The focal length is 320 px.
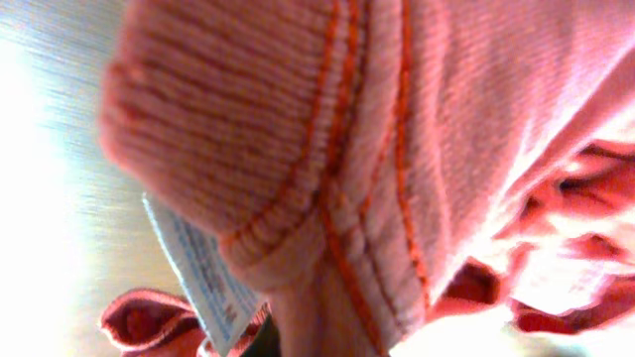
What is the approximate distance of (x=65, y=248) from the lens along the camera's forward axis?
15.8 centimetres

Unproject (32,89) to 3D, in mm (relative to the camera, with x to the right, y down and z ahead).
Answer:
(-98, -31, 110)

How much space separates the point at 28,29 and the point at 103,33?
0.021m

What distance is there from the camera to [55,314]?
19.0cm

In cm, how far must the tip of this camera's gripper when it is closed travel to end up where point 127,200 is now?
10.3

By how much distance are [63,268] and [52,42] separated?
12.2 cm

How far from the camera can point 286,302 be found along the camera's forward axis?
0.074 m

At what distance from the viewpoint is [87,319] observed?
199 mm

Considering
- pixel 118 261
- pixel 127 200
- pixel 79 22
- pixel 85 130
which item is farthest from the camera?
pixel 118 261

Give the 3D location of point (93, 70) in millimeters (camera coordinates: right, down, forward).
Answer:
(-77, -37, 109)

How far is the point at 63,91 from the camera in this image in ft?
0.366

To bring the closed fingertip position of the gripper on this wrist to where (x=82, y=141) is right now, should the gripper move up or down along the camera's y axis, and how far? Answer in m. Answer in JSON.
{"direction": "up", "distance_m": 0.049}

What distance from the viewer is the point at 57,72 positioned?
4.24 inches

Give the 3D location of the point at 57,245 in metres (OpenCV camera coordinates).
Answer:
(-0.128, 0.032, 0.156)

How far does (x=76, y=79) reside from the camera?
110 millimetres

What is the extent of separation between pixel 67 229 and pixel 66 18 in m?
0.099

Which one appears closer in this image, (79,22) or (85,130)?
(79,22)

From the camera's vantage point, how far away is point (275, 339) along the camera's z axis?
6.1 cm

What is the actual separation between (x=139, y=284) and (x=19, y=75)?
12.4cm

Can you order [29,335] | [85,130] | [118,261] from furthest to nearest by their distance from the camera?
1. [29,335]
2. [118,261]
3. [85,130]

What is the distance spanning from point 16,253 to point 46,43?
0.371ft

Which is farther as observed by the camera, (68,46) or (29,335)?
(29,335)

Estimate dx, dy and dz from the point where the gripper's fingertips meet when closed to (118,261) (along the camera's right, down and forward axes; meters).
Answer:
(-0.105, 0.010, 0.075)

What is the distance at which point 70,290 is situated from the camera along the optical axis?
179 mm

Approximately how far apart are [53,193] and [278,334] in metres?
0.132

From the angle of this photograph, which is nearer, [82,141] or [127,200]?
[82,141]
